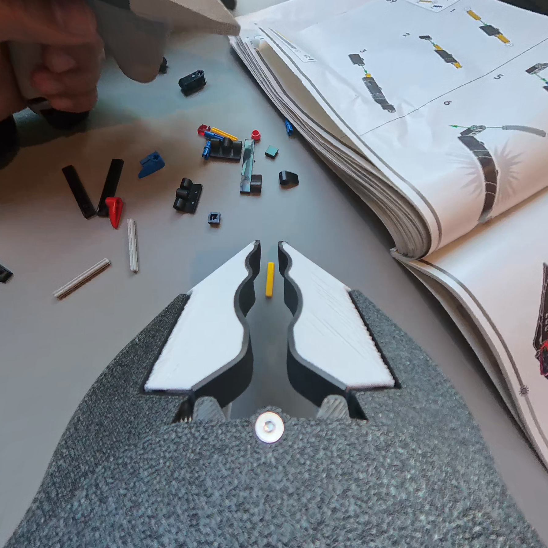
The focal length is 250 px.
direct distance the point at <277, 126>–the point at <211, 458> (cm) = 22.1
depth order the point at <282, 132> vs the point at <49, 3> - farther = point at <282, 132>
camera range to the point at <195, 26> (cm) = 13.8
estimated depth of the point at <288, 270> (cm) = 10.9
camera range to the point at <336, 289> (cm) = 9.8
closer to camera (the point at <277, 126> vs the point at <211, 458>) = point at <211, 458>
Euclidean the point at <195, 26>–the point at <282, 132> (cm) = 8.5
